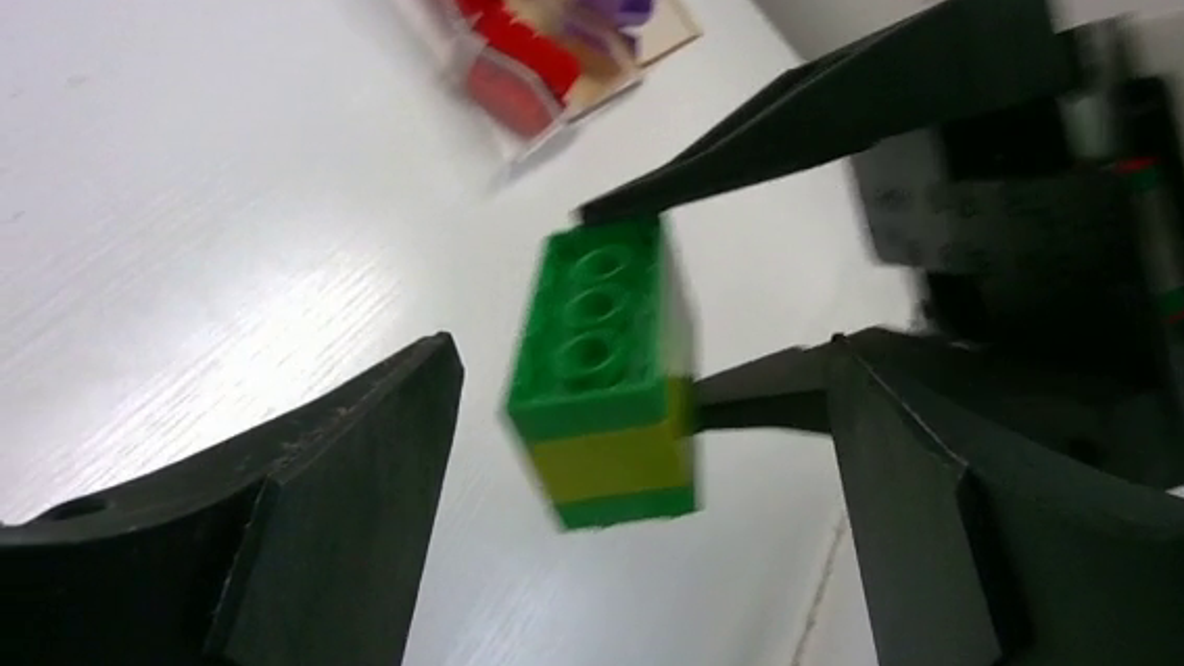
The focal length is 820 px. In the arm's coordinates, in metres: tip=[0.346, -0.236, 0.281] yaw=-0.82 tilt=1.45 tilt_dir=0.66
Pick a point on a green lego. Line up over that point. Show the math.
Green lego: at (600, 383)
Going straight down, the gripper lands at: (599, 378)
Error right in the picture ≈ 0.002 m
Error up in the picture ≈ 0.001 m
Picture right, in the arm's axes = (cos(yaw), sin(yaw)) = (cos(-0.82), sin(-0.82)) = (0.682, -0.731)
Picture up, in the arm's axes = (-sin(yaw), cos(yaw)) = (0.731, 0.682)
Move = error right · picture right + error up · picture up = 0.002 · (0.682, -0.731) + 0.001 · (0.731, 0.682) = (0.002, -0.001) m
New position = tip + move = (0.346, -0.236) + (0.002, -0.001) = (0.348, -0.237) m
Length of the move = √(0.002² + (-0.001)²) = 0.002 m
Lined up to begin with (within 0.02 m)? 0.002 < 0.02, so yes
